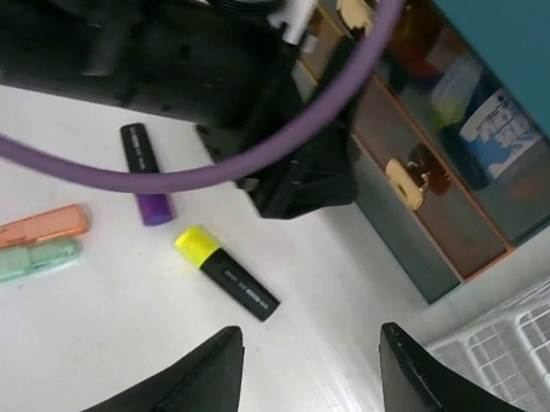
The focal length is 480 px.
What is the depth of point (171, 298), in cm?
41.0
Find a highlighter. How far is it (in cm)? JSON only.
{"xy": [198, 246], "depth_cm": 41.2}
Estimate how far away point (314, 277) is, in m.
0.434
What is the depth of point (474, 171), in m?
0.281
